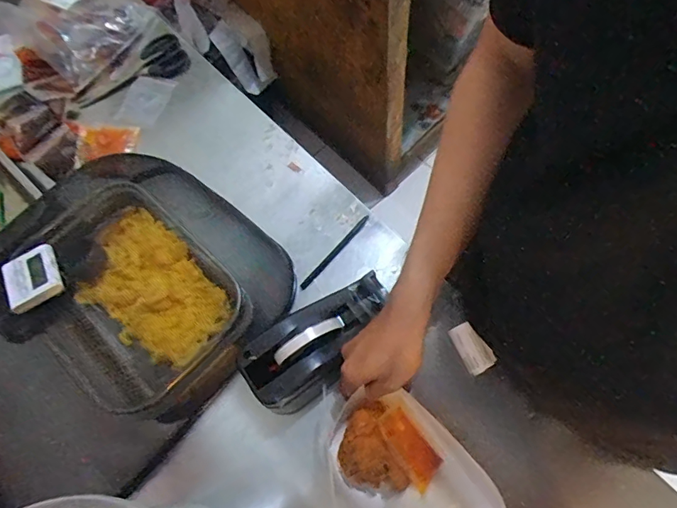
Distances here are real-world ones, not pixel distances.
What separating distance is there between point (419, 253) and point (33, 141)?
66.2 cm

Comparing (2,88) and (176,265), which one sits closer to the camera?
(176,265)

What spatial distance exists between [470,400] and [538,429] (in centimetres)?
8.4

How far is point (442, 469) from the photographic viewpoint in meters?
0.536

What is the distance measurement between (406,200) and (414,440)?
3.650 ft

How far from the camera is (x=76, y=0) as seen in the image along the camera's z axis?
0.761 meters

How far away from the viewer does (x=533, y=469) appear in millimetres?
550

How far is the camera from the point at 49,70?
761 mm

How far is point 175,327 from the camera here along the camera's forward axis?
0.604m

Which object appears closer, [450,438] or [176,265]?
[450,438]

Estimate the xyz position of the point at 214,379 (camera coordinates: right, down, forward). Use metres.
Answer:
(-0.158, 0.159, 0.602)

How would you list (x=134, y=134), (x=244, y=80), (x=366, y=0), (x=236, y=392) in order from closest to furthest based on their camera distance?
(x=236, y=392), (x=134, y=134), (x=366, y=0), (x=244, y=80)

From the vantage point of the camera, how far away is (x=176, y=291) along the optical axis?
61.5 cm

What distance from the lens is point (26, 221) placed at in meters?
0.617

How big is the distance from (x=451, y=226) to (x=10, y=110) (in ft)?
2.353

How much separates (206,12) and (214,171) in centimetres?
82.3

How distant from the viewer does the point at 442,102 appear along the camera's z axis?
4.757ft

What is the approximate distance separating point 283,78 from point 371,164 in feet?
1.156

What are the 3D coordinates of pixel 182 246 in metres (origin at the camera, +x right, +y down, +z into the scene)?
(-0.208, -0.011, 0.632)

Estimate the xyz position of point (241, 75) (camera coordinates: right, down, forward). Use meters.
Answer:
(-0.279, -0.513, 1.359)

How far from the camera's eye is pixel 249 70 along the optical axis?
1.377 metres

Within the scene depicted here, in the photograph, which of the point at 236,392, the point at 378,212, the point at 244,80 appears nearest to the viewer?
the point at 236,392
